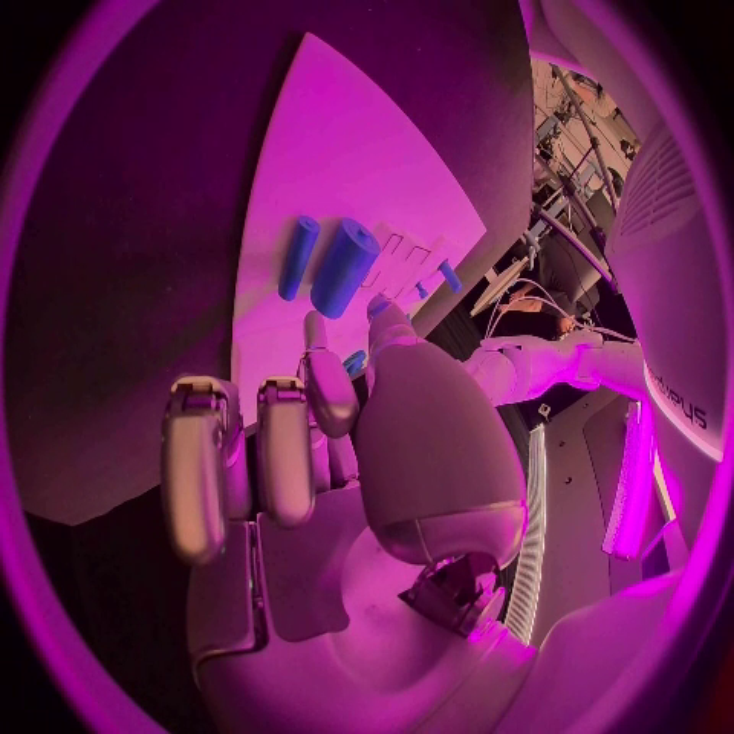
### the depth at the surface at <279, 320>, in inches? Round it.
7 in.

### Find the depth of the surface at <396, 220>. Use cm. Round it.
17 cm.

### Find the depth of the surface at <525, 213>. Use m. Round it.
0.37 m.

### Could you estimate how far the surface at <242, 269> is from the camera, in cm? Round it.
11 cm.

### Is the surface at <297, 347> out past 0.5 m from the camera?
No.

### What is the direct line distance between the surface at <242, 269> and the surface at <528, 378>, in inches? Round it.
17 in.

